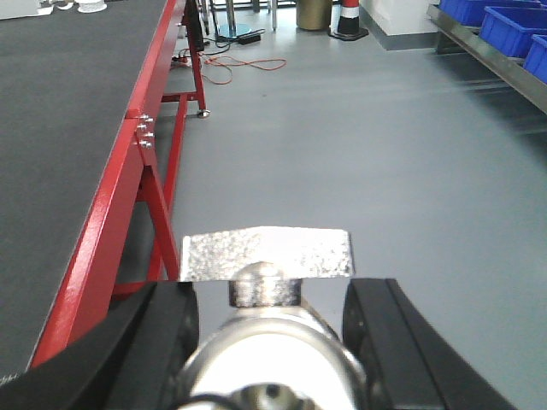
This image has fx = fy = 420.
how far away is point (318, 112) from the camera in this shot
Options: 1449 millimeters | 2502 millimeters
2502 millimeters
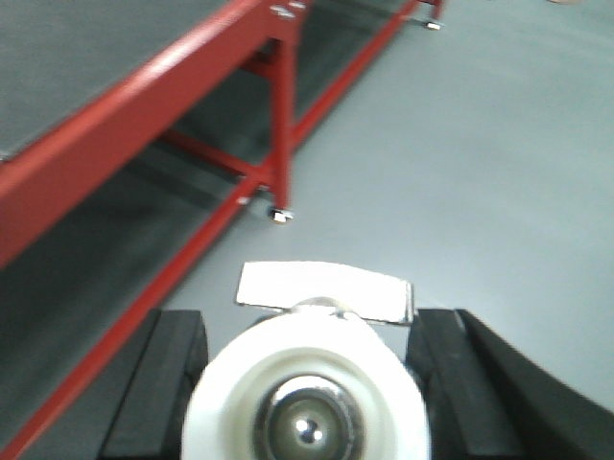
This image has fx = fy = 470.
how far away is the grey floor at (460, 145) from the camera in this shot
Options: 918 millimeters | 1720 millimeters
1720 millimeters
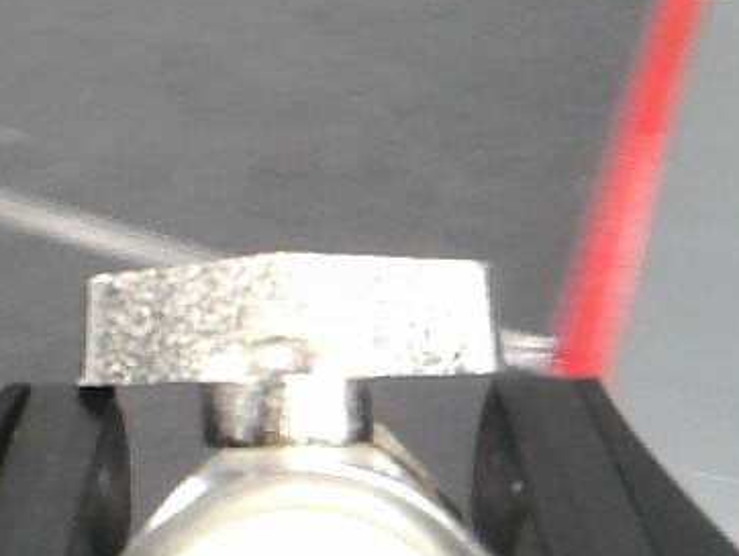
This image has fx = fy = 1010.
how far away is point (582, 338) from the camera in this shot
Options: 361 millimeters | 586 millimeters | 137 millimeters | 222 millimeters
586 millimeters
